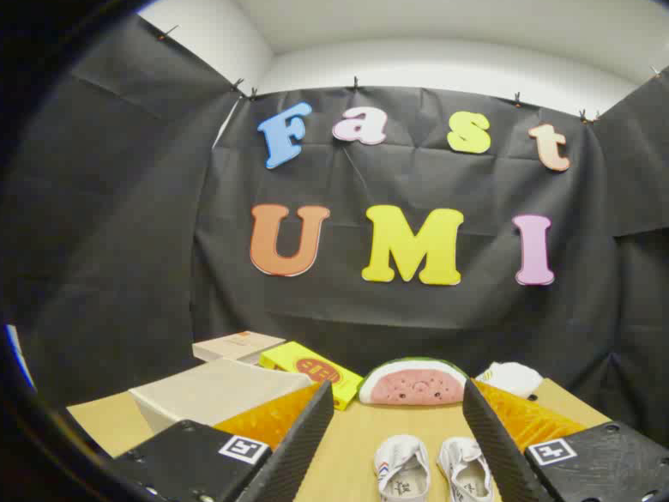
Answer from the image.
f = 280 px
The range from the camera to point [629, 228] is 60 centimeters.
The range from the camera to point [481, 251] is 89 centimeters.
The range from the camera to point [473, 165] is 96 centimeters.
